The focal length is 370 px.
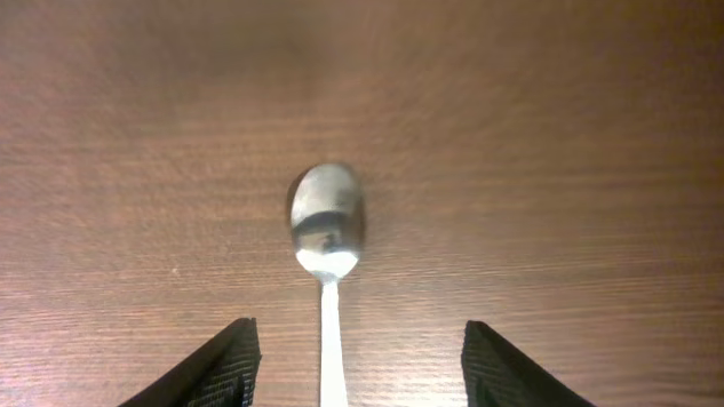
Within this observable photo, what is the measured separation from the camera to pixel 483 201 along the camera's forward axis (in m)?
0.22

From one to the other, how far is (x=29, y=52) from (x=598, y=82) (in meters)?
0.33

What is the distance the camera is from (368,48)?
0.21m

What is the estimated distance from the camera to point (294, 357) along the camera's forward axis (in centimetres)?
21.6

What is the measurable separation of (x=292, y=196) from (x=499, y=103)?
132mm

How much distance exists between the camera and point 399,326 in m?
0.22

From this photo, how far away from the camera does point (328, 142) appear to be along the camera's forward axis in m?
0.21

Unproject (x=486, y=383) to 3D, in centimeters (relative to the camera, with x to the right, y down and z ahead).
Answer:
(2.6, 3.8, 7.8)

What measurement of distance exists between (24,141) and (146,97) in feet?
0.24

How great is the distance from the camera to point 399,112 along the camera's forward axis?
8.42 inches

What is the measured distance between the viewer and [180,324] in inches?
8.35

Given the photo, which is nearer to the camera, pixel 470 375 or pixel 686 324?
pixel 470 375

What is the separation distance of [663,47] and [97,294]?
36.1 centimetres

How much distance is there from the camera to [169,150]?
8.21 inches

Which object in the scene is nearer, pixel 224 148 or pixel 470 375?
pixel 470 375

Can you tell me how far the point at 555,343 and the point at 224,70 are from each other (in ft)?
0.83

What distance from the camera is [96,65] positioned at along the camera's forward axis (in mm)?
205

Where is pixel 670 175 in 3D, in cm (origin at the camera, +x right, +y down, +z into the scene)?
(18.5, -1.7, 22.3)

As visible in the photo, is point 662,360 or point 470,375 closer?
point 470,375

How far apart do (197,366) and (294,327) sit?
0.507 ft

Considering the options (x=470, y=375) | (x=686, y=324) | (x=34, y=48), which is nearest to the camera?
(x=470, y=375)

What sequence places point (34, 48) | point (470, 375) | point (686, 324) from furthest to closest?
point (686, 324) > point (34, 48) > point (470, 375)

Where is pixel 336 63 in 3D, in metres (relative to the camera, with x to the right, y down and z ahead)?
(-0.014, -0.080, 0.211)
